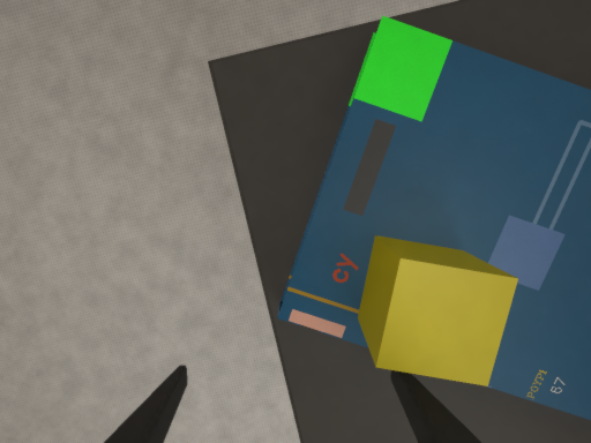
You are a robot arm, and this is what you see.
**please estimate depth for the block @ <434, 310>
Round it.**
Seen from the camera, the block @ <434, 310> lies at a depth of 4 inches.

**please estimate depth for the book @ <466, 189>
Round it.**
Seen from the camera, the book @ <466, 189> lies at a depth of 5 inches.

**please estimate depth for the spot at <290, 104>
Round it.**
Seen from the camera, the spot at <290, 104> lies at a depth of 6 inches.

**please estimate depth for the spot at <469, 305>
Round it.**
Seen from the camera, the spot at <469, 305> lies at a depth of 4 inches.

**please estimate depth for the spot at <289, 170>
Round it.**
Seen from the camera, the spot at <289, 170> lies at a depth of 6 inches.

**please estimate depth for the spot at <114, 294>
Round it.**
Seen from the camera, the spot at <114, 294> lies at a depth of 41 inches.

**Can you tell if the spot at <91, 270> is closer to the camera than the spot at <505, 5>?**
No.

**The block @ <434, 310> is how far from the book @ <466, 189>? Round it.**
As the crow flies, the book @ <466, 189> to the block @ <434, 310> is 2 inches.

